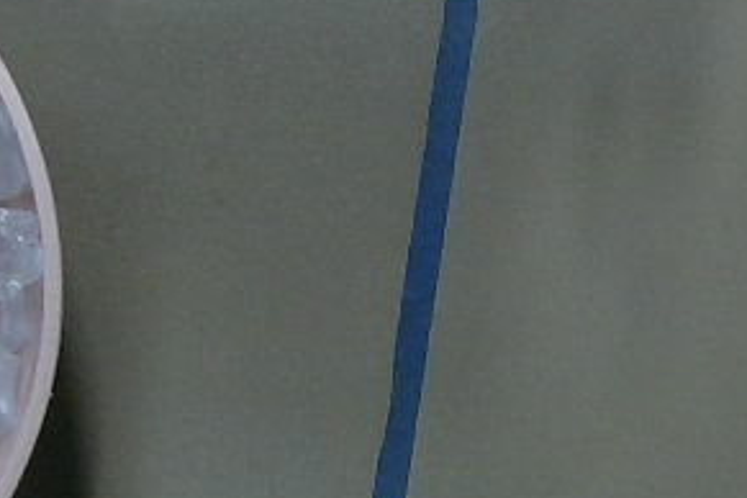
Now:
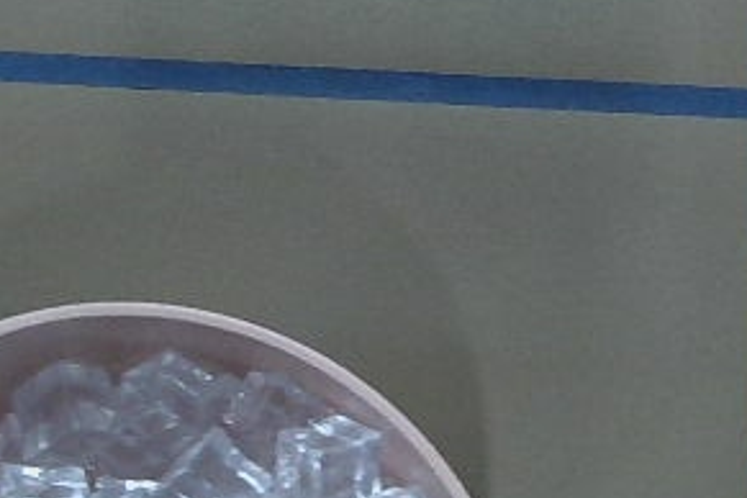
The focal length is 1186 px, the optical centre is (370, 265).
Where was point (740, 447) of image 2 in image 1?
[408, 139]
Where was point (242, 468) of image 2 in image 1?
out of view
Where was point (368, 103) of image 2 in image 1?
out of view
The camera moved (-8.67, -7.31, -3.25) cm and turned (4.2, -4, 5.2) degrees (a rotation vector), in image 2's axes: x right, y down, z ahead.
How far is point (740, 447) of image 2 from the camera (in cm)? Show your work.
Same point in image 1: (408, 139)
Lens distortion: small
Corrected for the turn = (408, 139) rotated by (-4.2, 4, -5.2) degrees = (483, 219)
Shift in x = 483 - 740 = -257 px
Pixels from centre = 483 - 370 = 113 px
Depth = (focal length × move right - pixels from centre × move ahead) / shift = (1186 × (-8.67) - 113 × (-3.25)) / (-257) = (-10282.62 - (-367.25)) / (-257) = -9915.37 / (-257) = 38.6 cm
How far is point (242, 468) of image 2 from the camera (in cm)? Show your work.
Same point in image 1: out of view, so can't triangulate
Estimated depth ≈ 34.1 cm
